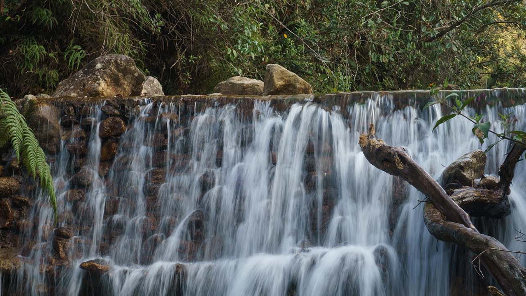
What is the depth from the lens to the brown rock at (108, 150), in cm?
690.6
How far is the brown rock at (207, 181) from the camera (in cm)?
660.2
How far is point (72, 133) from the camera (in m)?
6.992
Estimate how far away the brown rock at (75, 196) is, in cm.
667.6
